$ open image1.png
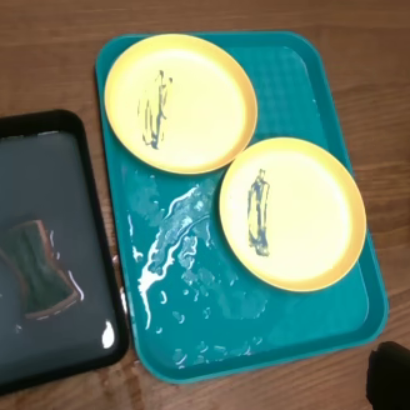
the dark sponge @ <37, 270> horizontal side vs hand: Left.
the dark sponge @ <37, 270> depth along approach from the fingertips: 28.5 cm.
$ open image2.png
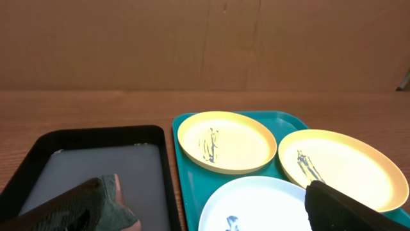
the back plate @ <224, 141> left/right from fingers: 3.5 cm to the right.
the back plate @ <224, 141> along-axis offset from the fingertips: 27.8 cm.
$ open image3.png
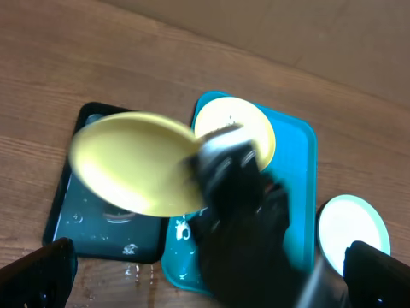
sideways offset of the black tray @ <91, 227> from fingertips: 20.5 cm to the left.
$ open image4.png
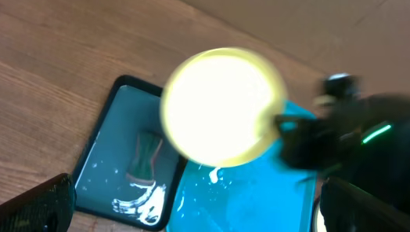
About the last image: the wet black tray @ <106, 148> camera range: 49.9 cm.
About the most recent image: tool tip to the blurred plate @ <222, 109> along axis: 28.6 cm.
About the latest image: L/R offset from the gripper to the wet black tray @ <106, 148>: 18.2 cm to the left.
